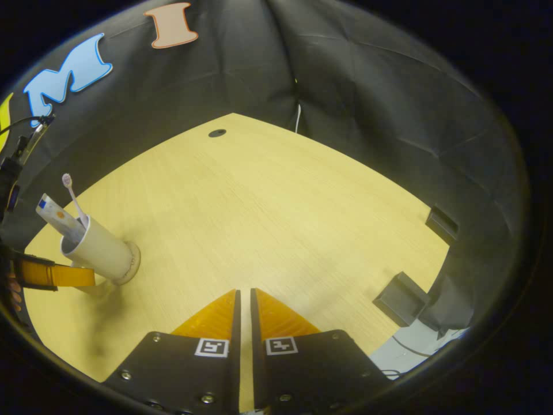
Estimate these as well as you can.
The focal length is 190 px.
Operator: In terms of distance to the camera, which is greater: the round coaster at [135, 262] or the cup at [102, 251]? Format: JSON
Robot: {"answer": "round coaster"}
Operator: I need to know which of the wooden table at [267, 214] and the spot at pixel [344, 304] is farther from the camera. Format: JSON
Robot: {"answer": "wooden table at [267, 214]"}
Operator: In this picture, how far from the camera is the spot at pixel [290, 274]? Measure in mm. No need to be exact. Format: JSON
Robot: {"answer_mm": 214}
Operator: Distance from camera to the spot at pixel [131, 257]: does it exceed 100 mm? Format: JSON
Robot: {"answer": true}
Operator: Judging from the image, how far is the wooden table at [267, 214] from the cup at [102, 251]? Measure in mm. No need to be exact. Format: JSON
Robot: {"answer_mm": 246}
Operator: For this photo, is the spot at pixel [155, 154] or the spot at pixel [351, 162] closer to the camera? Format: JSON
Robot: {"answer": "spot at pixel [351, 162]"}
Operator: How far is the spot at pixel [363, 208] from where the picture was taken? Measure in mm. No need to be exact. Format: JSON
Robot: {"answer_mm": 276}
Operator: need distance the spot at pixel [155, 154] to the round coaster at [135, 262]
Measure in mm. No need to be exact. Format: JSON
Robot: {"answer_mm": 386}
